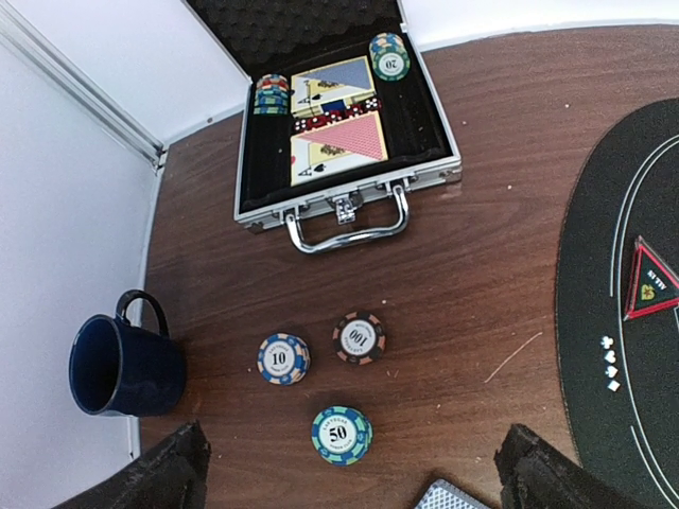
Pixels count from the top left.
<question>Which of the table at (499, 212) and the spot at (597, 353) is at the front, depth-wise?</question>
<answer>It looks like the spot at (597, 353) is nearer.</answer>
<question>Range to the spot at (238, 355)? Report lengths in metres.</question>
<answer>Close to 0.30 m.</answer>
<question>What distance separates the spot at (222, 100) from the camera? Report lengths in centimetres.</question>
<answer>About 45 cm.</answer>
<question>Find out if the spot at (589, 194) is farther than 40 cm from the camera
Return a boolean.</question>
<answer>false</answer>
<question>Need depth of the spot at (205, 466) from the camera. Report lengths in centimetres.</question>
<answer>Around 9 cm.</answer>
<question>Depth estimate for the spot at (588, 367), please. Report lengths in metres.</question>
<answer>Roughly 0.21 m from the viewpoint.</answer>
